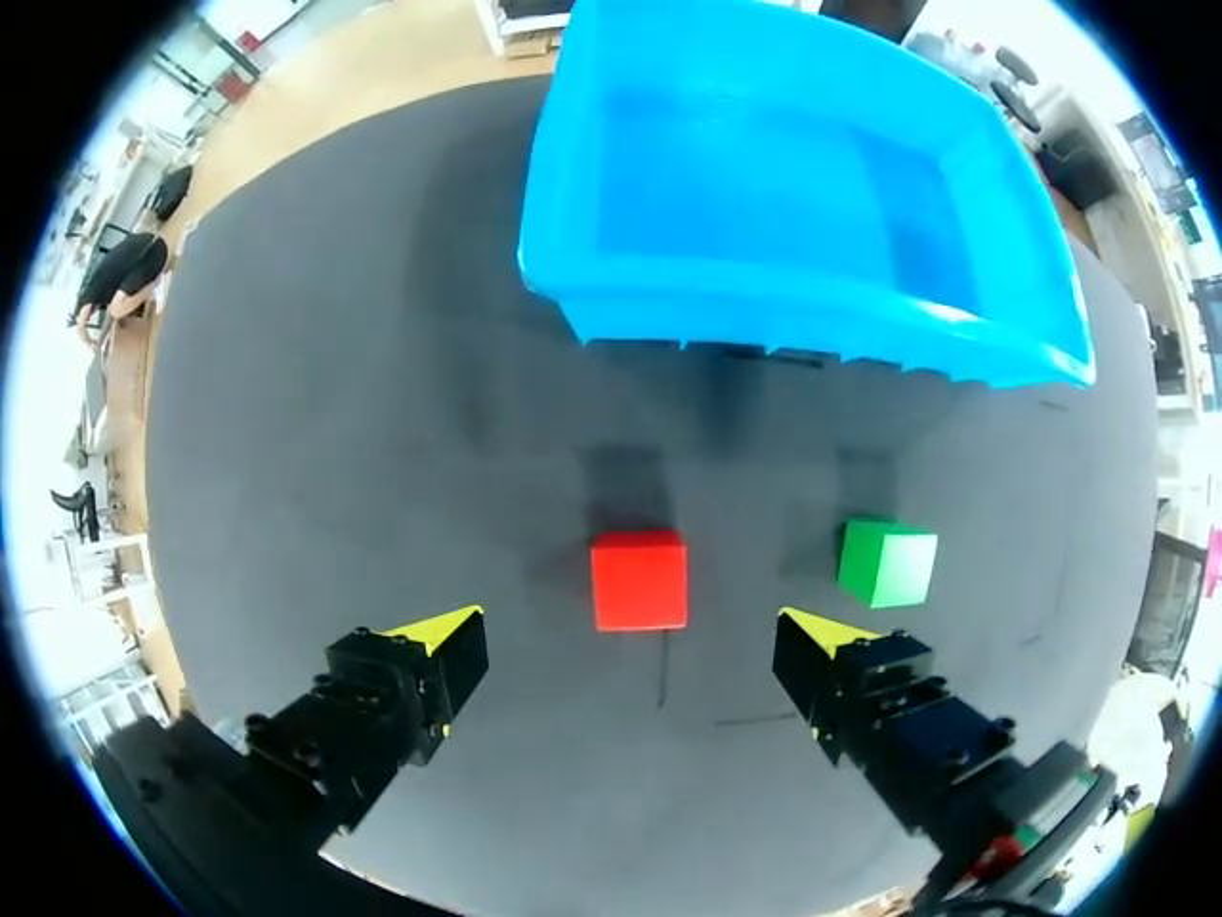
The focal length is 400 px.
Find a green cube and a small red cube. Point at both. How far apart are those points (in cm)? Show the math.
Green cube: pixel (884, 554), depth ≈ 12.0 cm
Small red cube: pixel (638, 568), depth ≈ 12.3 cm
Difference across the image ≈ 8.8 cm
Depth difference = 12.3 − 12.0 = 0.3 cm
Straight-line distance = √(difference across the image² + depth difference²) = √(8.8² + 0.3²) = 8.8 cm
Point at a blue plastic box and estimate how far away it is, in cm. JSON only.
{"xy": [760, 176], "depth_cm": 14.0}
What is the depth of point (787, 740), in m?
0.151
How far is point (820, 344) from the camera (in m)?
0.130
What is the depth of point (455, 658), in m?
0.084
